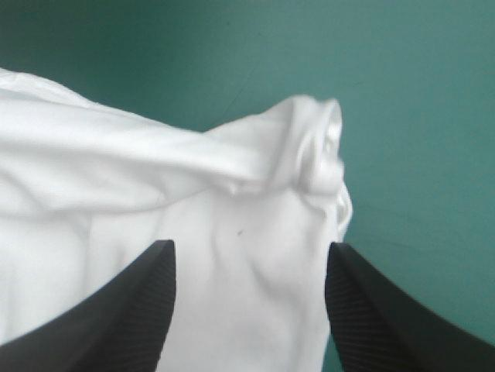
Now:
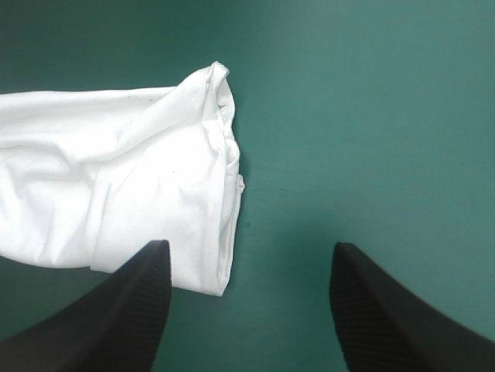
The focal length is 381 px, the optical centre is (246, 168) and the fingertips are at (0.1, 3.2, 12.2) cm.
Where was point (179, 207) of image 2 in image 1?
[255, 299]
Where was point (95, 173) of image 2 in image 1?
[88, 221]
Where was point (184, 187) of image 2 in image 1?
[263, 267]
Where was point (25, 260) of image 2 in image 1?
out of view
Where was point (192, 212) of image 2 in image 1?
[280, 312]
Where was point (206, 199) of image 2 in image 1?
[306, 295]
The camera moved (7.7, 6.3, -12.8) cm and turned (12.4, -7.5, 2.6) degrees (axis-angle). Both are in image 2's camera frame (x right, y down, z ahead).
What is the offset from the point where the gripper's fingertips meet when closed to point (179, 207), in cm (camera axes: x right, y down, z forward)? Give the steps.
Match in image 1: (255, 299)
Lens distortion: small
Corrected for the turn = (255, 299) rotated by (-12.4, 7.5, -2.6) degrees = (318, 401)
Shift in y = 401 - 207 = 194 px
Pixels from centre = 401 - 168 = 233 px
Depth = (focal length × move down - pixels from centre × move ahead) / shift = (381 × 6.3 - 233 × (-12.8)) / 194 = (2400.3 - (-2982.4)) / 194 = 5382.7 / 194 = 27.7 cm
Right of the camera = (x - centre x) × depth / focal length = (179 - 246) × 27.7 / 381 = -4.9 cm
Down from the camera = (y - centre y) × depth / focal length = (207 - 168) × 27.7 / 381 = 2.8 cm
Offset = (right, down, depth) - fingertips = (-4.9, 2.8, 27.7) - (0.1, 3.2, 12.2) = (-5.0, -0.4, 15.5) cm
Would closing now pinch that exact spot? no
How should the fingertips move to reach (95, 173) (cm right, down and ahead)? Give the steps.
Match in image 1: (88, 221)
Lens distortion: small
Corrected for the turn = (88, 221) rotated by (-12.4, 7.5, -2.6) degrees = (141, 311)
Shift in y = 311 - 173 = 138 px
Pixels from centre = 311 - 168 = 143 px
Depth = (focal length × move down - pixels from centre × move ahead) / shift = (381 × 6.3 - 143 × (-12.8)) / 138 = (2400.3 - (-1830.4)) / 138 = 4230.7 / 138 = 30.7 cm
Right of the camera = (x - centre x) × depth / focal length = (95 - 246) × 30.7 / 381 = -12.2 cm
Down from the camera = (y - centre y) × depth / focal length = (173 - 168) × 30.7 / 381 = 0.4 cm
Offset = (right, down, depth) - fingertips = (-12.2, 0.4, 30.7) - (0.1, 3.2, 12.2) = (-12.3, -2.8, 18.5) cm
Would closing now pinch that exact spot? no
